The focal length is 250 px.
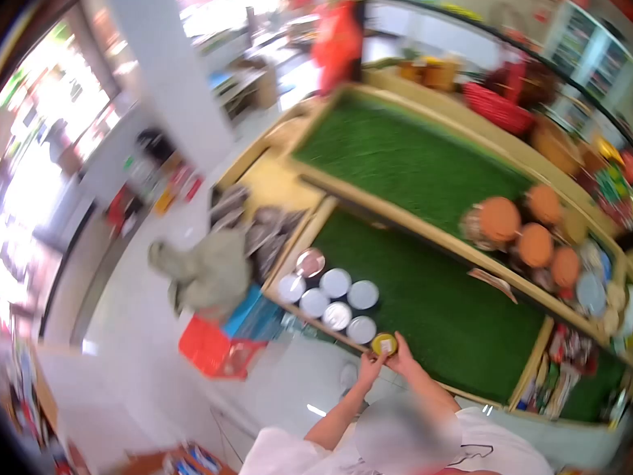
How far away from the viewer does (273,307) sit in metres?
1.030

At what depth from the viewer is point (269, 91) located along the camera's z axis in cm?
212.9

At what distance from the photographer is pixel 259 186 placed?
3.972 feet

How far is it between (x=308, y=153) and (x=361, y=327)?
0.534 meters

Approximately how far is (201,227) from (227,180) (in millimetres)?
834

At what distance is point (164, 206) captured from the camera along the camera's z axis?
5.639ft

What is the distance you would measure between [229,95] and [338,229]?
150.9cm

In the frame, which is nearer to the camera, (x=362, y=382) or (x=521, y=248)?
(x=521, y=248)

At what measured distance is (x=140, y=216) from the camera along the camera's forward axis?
66.37 inches

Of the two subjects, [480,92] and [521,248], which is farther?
[480,92]

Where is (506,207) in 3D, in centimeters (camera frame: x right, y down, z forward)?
(40.2, -6.4, 41.6)

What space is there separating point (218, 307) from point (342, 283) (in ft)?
1.597

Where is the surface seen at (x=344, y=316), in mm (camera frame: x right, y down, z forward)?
(85, 252, 763)

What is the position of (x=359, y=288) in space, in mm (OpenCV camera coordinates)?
(142, 170, 809)

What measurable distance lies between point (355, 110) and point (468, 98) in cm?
37.5

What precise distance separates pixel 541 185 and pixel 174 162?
6.950 feet

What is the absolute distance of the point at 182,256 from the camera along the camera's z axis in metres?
0.900

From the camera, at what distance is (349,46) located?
0.523m

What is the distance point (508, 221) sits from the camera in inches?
15.80

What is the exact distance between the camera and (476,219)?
18.14 inches
